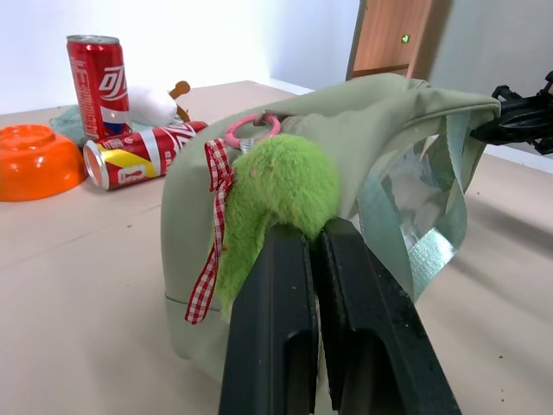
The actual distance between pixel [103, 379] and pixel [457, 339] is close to 23.0 centimeters.
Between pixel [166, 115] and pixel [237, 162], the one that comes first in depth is pixel [237, 162].
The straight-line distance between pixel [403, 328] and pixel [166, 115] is 46.6 centimeters.
